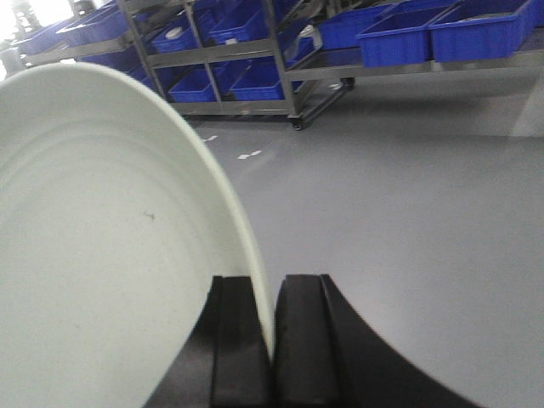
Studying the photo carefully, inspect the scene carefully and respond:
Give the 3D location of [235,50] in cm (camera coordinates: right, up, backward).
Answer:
(-23.3, 92.3, -278.7)

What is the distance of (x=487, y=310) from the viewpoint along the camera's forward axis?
4.105 ft

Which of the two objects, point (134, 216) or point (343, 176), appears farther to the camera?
point (343, 176)

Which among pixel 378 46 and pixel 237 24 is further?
pixel 237 24

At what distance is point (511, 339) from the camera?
1.15 m

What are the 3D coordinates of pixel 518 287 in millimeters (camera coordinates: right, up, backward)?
(746, -291, -1282)

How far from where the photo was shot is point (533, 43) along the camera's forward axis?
1.83 meters

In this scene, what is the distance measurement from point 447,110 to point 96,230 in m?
2.55

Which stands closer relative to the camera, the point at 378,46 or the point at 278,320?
the point at 278,320

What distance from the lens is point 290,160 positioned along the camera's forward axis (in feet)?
8.04

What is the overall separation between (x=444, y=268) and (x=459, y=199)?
0.40m

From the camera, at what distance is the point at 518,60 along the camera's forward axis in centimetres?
177.5

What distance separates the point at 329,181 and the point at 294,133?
729 millimetres

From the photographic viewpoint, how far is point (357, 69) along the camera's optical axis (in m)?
2.31

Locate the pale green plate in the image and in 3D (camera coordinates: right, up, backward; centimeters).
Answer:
(102, 230), at (-6.7, -1.6, -16.9)

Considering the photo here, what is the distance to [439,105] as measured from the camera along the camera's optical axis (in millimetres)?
2508

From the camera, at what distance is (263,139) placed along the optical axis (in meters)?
2.80

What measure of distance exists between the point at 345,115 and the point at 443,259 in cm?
151.4
